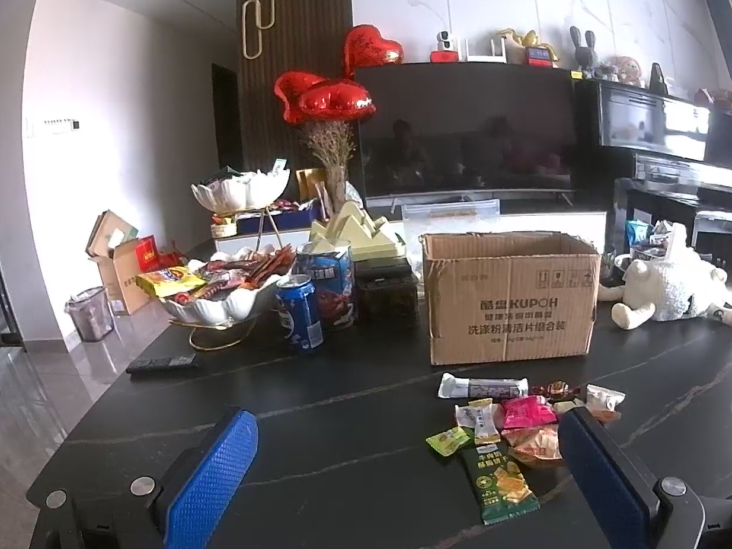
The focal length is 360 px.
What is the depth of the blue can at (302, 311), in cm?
54.5
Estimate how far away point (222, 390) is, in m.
0.47
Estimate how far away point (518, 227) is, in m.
1.61
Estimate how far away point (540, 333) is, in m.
0.46
